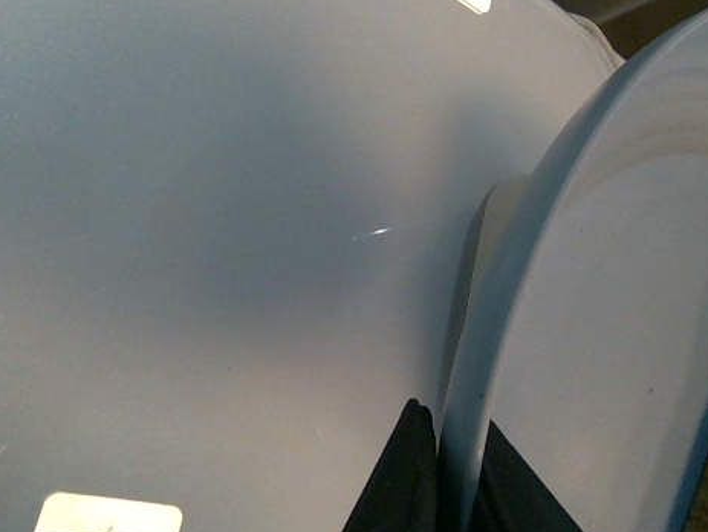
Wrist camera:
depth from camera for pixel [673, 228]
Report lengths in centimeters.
13.8 centimetres
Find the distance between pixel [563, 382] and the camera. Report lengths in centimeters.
11.9 centimetres
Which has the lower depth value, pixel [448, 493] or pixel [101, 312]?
pixel [448, 493]
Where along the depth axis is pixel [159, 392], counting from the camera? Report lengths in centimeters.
35.4 centimetres
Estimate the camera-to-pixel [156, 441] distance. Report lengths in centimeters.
34.8 centimetres
